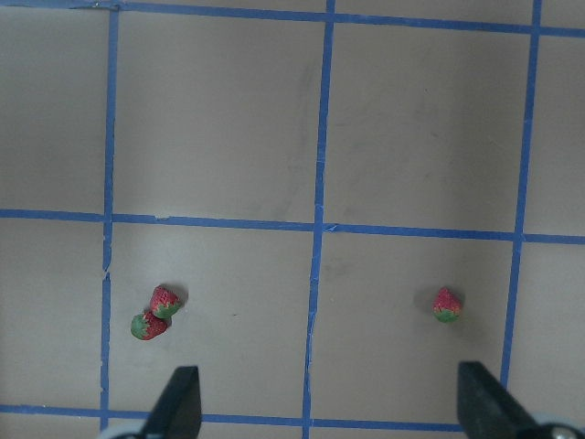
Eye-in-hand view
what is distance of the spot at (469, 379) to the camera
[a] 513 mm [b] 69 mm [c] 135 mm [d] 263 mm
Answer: [c]
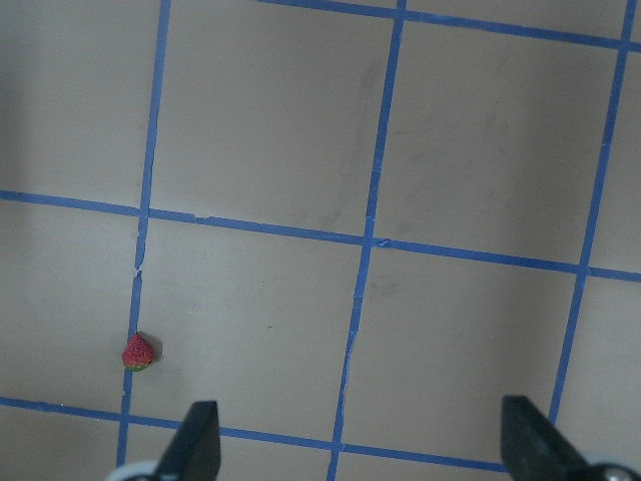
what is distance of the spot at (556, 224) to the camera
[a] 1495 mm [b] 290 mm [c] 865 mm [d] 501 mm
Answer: [d]
